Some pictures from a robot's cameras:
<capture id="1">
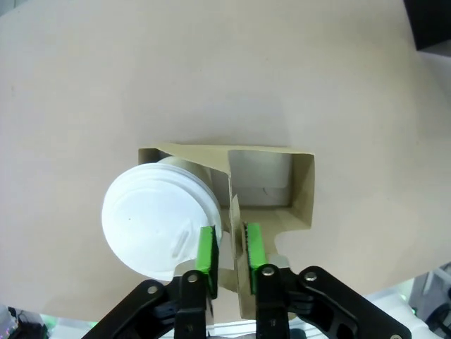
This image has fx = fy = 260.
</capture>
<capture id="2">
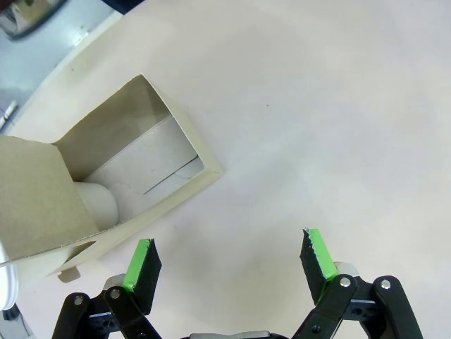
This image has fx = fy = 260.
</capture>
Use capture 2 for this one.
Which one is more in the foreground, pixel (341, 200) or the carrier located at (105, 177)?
pixel (341, 200)
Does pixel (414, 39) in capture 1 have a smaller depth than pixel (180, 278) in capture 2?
no
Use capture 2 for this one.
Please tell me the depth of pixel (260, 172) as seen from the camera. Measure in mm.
243
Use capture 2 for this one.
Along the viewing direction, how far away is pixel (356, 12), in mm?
237
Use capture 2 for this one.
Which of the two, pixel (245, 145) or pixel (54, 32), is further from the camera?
pixel (54, 32)
